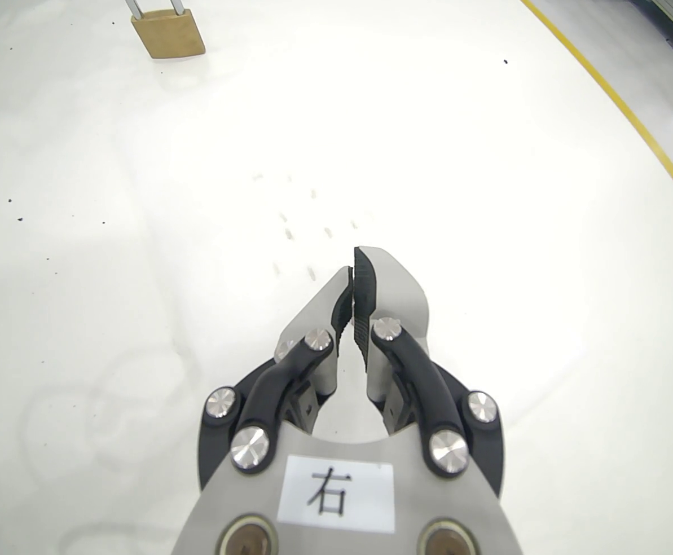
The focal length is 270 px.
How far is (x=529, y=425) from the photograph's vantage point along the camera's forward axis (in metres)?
0.158

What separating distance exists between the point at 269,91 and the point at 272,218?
11.0 cm

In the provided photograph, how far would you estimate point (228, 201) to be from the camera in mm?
182

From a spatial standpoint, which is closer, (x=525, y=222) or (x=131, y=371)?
(x=131, y=371)

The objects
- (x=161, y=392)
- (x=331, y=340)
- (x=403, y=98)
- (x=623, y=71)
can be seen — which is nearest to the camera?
(x=331, y=340)

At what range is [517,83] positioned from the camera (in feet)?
0.723

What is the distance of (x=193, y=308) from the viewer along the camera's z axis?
167 millimetres

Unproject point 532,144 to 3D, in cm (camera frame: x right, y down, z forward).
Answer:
(16.0, -10.8, 20.5)

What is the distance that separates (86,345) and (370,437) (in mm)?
178

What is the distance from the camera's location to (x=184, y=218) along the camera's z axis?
17.9cm

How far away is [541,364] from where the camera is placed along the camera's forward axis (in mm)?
166

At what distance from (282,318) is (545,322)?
0.168 metres

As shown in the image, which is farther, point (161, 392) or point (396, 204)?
point (396, 204)

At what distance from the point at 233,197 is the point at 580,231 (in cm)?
25.1

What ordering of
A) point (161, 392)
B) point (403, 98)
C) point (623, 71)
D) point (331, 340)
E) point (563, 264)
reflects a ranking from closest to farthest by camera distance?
point (331, 340)
point (161, 392)
point (563, 264)
point (403, 98)
point (623, 71)

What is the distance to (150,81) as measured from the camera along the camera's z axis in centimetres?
20.4

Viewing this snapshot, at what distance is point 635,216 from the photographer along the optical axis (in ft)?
0.642

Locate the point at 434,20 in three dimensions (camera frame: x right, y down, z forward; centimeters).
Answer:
(9.3, -24.4, 23.2)

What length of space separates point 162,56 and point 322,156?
167 millimetres

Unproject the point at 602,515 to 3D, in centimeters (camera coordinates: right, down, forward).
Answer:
(16.0, 14.5, 14.7)

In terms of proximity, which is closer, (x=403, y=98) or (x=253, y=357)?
(x=253, y=357)

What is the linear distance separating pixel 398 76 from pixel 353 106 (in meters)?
0.052

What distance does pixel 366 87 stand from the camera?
210 millimetres
